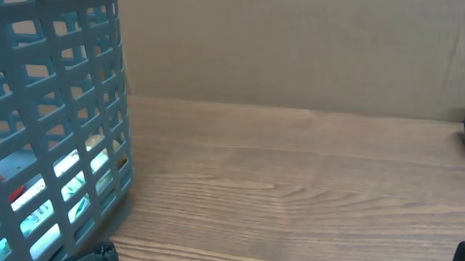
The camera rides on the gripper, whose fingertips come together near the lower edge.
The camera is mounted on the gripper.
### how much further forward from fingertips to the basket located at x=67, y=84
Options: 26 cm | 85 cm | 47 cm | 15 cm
15 cm

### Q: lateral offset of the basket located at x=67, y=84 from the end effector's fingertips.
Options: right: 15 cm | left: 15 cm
left: 15 cm

